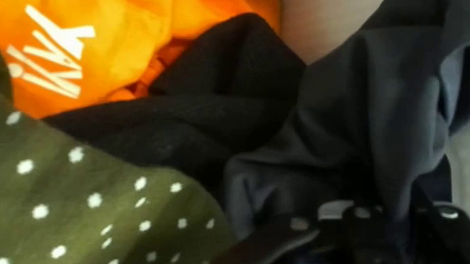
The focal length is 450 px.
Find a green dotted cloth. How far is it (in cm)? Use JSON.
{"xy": [55, 229], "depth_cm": 13.1}
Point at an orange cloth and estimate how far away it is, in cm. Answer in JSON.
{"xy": [91, 4], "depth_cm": 15.8}
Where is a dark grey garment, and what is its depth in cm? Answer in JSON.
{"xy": [439, 50], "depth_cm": 12.9}
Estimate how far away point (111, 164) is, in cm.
13.9
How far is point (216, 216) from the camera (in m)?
0.155
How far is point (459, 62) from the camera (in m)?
0.132
